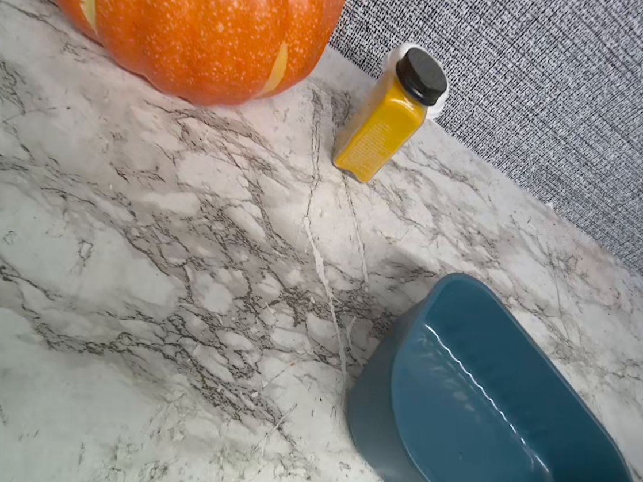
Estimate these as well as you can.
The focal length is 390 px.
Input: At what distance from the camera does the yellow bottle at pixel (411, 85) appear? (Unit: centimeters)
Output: Depth: 29.3 centimeters.
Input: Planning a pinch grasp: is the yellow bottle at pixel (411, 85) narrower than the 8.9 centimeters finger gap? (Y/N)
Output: Y
